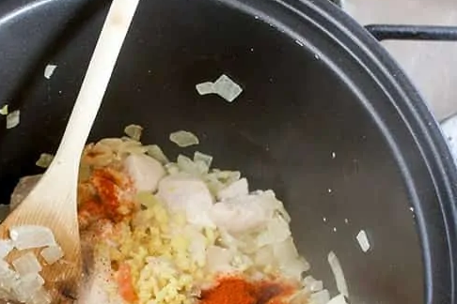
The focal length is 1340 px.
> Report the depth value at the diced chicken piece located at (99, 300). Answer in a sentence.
That's 57.4 cm.
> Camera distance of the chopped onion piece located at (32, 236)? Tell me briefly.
56.2 cm or so.
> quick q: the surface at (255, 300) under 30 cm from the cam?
No
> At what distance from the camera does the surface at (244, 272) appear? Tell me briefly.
59.3 cm, roughly.
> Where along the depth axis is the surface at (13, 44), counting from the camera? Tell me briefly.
53.8 cm from the camera.
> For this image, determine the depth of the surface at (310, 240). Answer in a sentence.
The surface at (310, 240) sits about 60.4 cm away.
